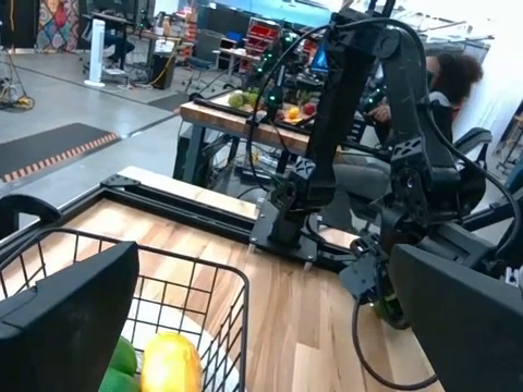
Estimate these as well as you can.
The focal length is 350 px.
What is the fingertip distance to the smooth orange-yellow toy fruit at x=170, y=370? 260 mm.
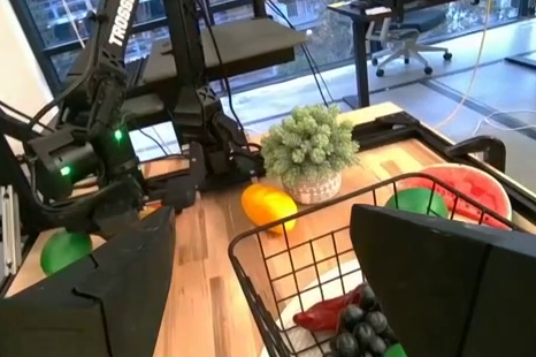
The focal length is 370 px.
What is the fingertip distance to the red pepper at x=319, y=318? 329 mm.
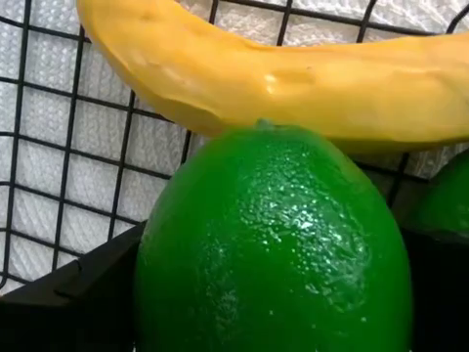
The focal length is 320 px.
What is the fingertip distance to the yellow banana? 61 mm.
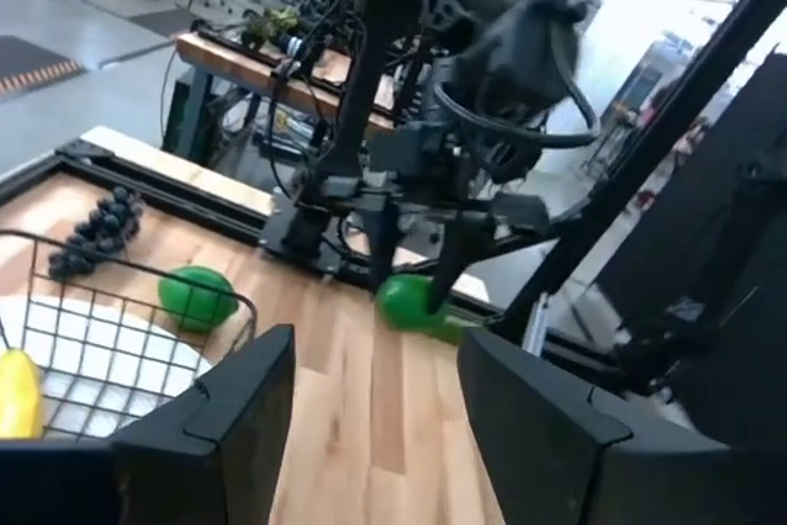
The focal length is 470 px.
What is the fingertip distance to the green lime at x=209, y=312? 434 mm.
